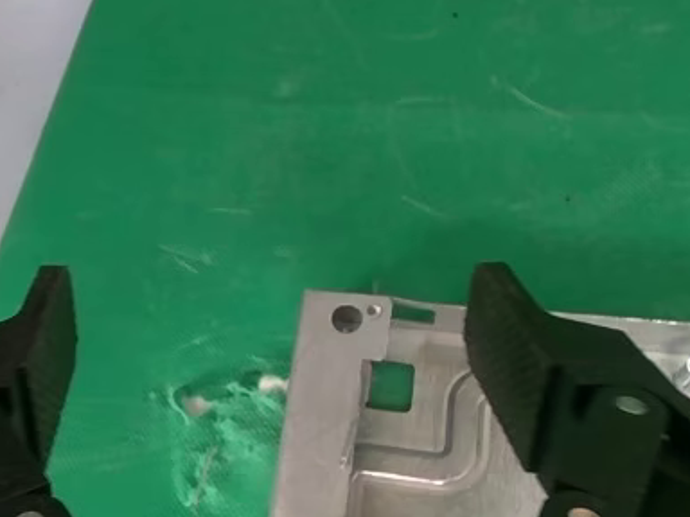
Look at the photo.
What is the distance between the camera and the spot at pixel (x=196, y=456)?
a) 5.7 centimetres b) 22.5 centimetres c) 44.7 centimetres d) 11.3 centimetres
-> b
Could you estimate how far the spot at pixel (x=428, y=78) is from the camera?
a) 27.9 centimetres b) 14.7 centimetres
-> a
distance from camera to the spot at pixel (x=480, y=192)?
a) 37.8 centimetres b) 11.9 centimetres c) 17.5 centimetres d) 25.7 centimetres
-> d
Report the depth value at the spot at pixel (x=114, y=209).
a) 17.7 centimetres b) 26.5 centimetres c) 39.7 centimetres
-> b
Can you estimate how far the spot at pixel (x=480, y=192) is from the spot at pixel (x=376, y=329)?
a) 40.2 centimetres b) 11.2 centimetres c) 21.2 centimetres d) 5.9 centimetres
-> d
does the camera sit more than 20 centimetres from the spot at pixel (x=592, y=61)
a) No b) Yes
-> b
